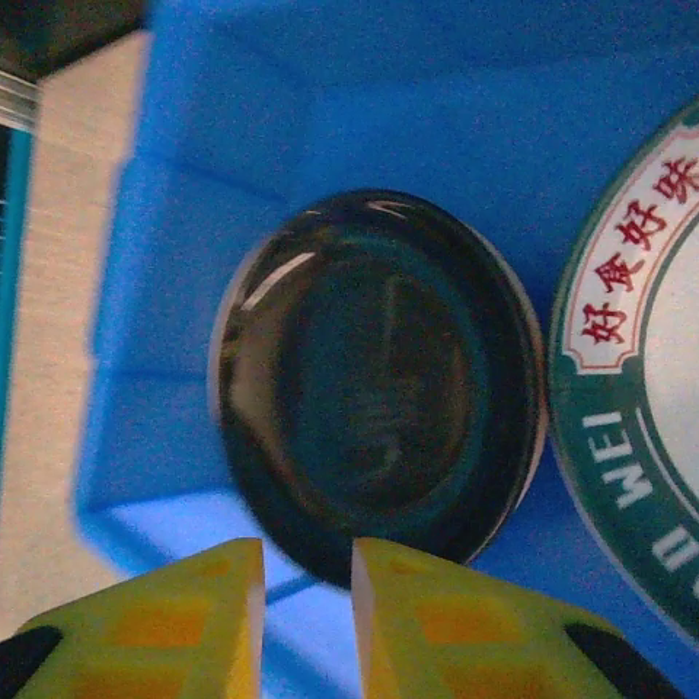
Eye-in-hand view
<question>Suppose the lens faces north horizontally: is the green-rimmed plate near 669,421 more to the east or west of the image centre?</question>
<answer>east</answer>
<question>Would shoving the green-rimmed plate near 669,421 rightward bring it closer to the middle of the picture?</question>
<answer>no</answer>
